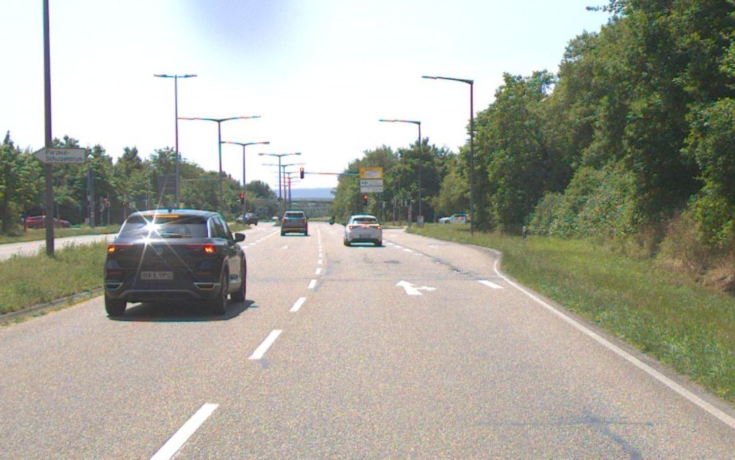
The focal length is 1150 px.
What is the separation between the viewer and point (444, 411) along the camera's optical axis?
897 centimetres

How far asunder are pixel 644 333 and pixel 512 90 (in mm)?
66602

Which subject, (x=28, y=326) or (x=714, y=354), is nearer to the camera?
(x=714, y=354)

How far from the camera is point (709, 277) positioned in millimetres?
25773

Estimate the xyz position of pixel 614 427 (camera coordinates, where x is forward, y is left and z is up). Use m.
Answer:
(8.20, -1.78, -1.36)

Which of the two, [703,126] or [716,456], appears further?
[703,126]

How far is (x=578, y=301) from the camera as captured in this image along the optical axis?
1865cm

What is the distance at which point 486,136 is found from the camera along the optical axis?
79095 mm

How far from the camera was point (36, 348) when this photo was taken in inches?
526

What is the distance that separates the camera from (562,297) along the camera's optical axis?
1992 cm

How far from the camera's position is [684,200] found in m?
36.7

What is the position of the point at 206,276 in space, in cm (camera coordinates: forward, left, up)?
(1656, 227, -63)

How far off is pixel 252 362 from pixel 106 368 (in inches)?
56.1

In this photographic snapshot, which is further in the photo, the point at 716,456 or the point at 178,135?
the point at 178,135

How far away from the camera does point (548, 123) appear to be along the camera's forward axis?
243 feet

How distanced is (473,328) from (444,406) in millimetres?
6141

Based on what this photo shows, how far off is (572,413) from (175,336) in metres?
6.94

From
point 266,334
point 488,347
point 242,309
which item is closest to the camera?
point 488,347

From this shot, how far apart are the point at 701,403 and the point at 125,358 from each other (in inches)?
239

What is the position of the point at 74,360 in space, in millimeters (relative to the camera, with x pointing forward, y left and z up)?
(12313, 3056, -1296)

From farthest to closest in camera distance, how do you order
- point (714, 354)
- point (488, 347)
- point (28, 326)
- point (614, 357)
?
point (28, 326)
point (488, 347)
point (614, 357)
point (714, 354)

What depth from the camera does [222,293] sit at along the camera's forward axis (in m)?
17.3

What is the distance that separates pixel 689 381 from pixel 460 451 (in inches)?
146
